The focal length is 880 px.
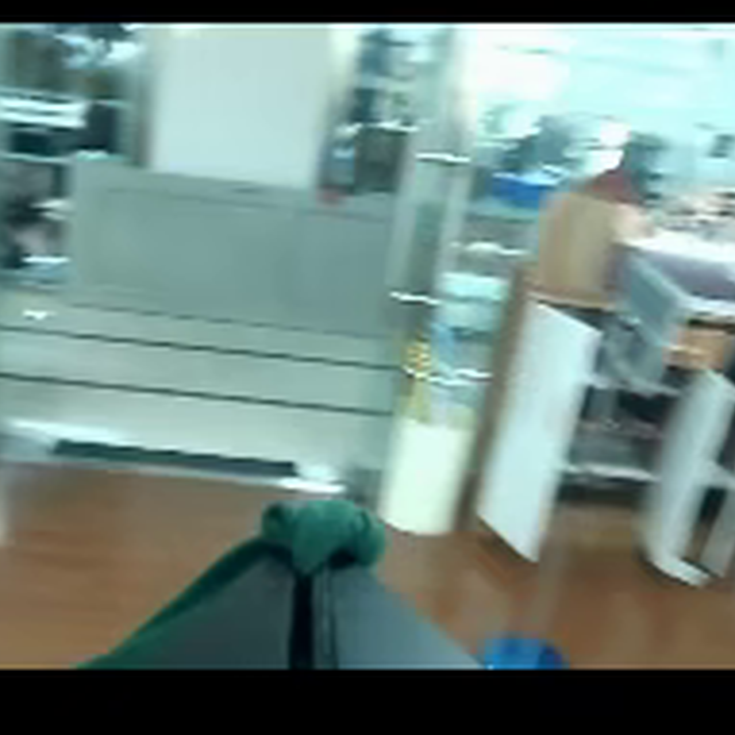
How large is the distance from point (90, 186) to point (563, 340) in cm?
123.7

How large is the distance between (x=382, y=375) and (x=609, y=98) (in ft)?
2.943

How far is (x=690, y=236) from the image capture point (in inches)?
90.57

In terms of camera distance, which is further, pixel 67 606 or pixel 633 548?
pixel 633 548

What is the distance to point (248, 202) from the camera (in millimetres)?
2238

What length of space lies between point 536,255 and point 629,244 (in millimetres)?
223

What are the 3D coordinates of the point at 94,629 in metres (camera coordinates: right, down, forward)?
(-0.572, 0.550, 1.798)

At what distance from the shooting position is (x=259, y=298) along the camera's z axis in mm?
2340

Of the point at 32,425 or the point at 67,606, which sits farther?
the point at 32,425

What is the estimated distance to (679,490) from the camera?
2.361 m

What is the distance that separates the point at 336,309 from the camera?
2.362 metres

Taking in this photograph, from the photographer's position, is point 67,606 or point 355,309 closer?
point 67,606

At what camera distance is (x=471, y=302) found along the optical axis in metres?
2.357

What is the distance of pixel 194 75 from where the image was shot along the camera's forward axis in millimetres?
2098

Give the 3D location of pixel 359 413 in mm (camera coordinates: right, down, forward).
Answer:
(-22, 131, 2504)

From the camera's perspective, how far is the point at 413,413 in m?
2.438

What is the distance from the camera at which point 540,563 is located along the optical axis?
91.63 inches

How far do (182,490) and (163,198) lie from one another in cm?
79.4

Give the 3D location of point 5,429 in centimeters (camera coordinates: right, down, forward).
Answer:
(-102.4, 17.4, 242.7)

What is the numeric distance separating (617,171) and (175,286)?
3.782 feet

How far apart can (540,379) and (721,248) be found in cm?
55.8
